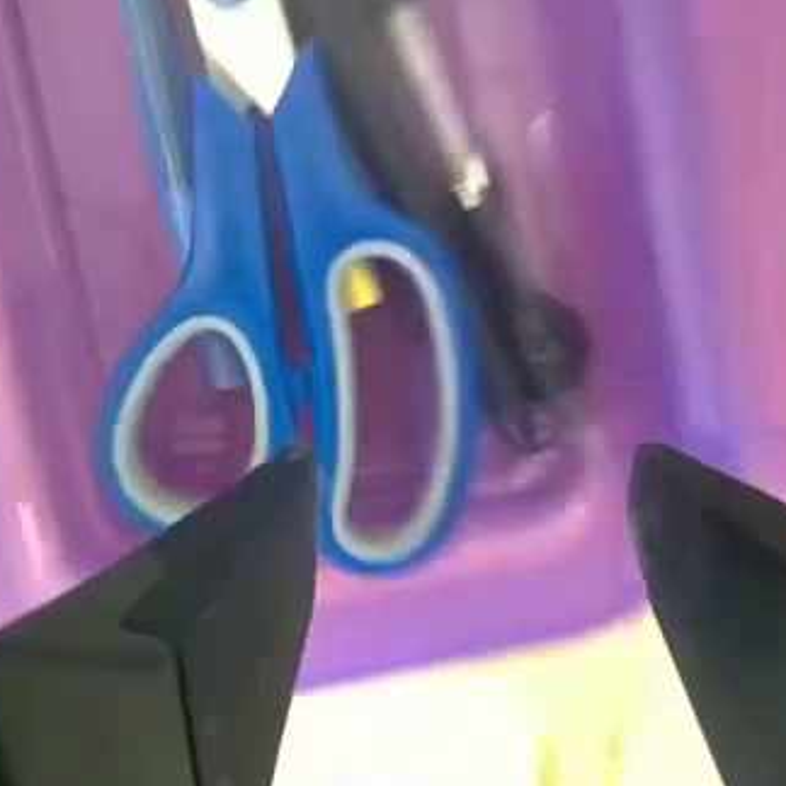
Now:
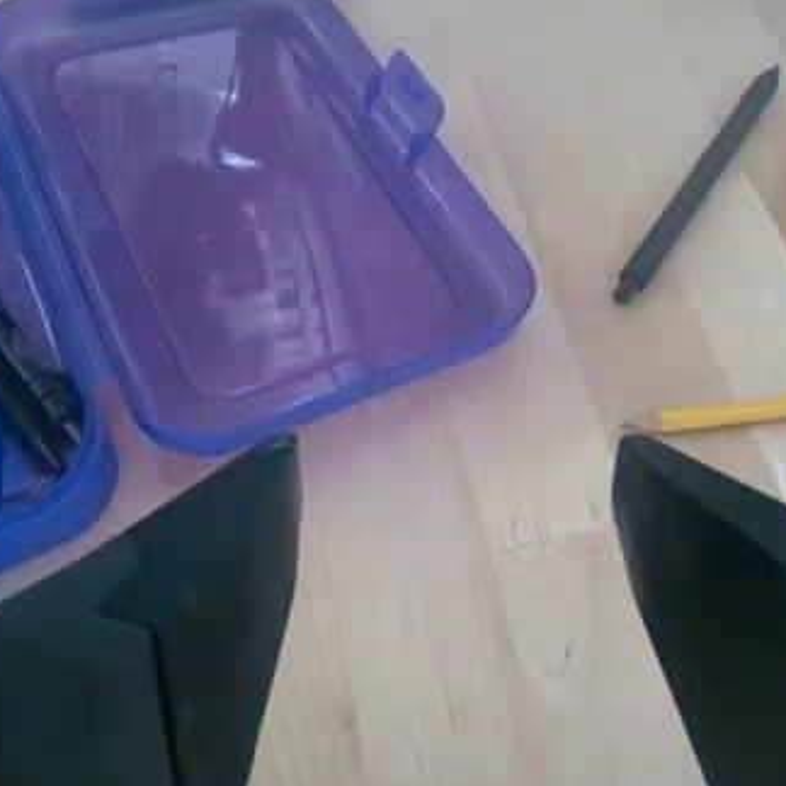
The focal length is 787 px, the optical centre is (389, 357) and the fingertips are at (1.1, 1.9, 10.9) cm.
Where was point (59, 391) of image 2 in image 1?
[562, 342]
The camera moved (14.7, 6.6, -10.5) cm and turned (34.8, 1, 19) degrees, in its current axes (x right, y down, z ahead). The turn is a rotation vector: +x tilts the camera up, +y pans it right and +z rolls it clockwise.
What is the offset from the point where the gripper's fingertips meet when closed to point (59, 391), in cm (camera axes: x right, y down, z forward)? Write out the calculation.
In image 1: (562, 342)
Lens distortion: small
Without the rotation = (562, 342) rotated by (-34.8, -1, -19) degrees = (648, 799)
Disparity in x = 648 - 59 = 589 px
Pixels from centre = 648 - 389 = 259 px
Depth = (focal length × move right - pixels from centre × move ahead) / disparity = (787 × 14.7 - 259 × (-10.5)) / 589 = (11568.9 - (-2719.5)) / 589 = 14288.4 / 589 = 24.3 cm
Right of the camera = (x - centre x) × depth / focal length = (59 - 389) × 24.3 / 787 = -10.2 cm
Down from the camera = (y - centre y) × depth / focal length = (391 - 357) × 24.3 / 787 = 1.0 cm
Offset = (right, down, depth) - fingertips = (-10.2, 1.0, 24.3) - (1.1, 1.9, 10.9) = (-11.3, -0.9, 13.4) cm
Between the fingers? no
